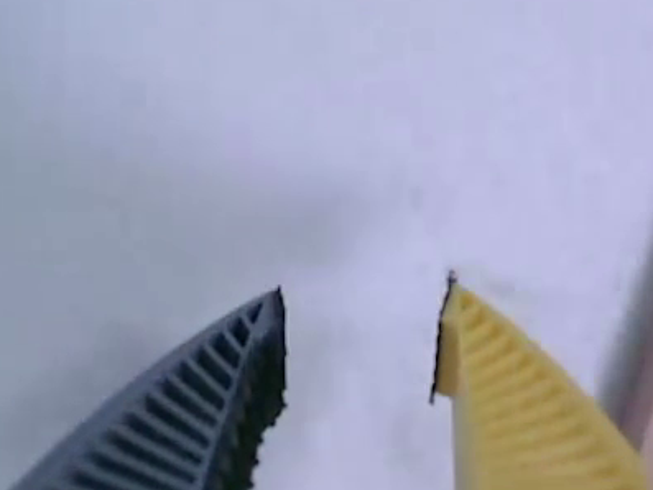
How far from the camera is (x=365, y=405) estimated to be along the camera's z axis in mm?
151

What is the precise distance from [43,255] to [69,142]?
2.3 centimetres

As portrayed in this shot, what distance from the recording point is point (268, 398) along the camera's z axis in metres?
0.116

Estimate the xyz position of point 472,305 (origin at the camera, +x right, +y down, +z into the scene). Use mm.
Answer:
(24, 10, 124)

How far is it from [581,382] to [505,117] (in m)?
0.056

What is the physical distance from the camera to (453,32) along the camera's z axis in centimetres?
15.3

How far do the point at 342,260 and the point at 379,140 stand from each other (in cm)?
2.6

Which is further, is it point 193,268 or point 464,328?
point 193,268

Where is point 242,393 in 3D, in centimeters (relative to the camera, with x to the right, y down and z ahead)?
(-1.2, 2.0, 10.5)

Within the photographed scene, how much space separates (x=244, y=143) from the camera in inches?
5.93

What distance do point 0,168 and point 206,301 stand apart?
0.160ft

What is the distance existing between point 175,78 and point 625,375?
110 mm

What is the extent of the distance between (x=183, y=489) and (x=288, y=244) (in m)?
0.070

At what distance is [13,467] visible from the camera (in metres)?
0.148

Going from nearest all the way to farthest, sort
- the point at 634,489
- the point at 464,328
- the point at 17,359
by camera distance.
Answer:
1. the point at 634,489
2. the point at 464,328
3. the point at 17,359

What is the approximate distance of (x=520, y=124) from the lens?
0.505 ft

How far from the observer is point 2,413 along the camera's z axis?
0.148 m

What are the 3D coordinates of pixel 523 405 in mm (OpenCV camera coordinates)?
(27, 21, 102)

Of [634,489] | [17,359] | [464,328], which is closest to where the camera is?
[634,489]

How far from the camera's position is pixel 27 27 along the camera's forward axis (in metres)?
0.149

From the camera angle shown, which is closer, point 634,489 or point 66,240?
point 634,489

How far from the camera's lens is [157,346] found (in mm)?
149
